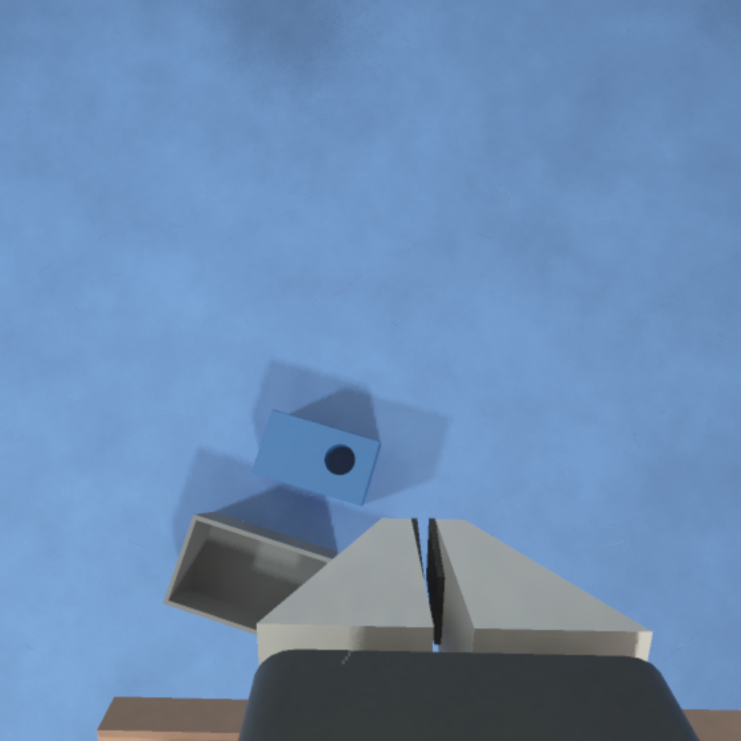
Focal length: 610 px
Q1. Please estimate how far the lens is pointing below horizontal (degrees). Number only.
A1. 79

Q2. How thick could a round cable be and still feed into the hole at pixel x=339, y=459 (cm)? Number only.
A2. 1.7

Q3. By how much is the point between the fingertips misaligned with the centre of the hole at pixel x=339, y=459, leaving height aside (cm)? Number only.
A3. 4.4

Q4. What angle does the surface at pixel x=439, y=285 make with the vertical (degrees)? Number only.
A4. 90

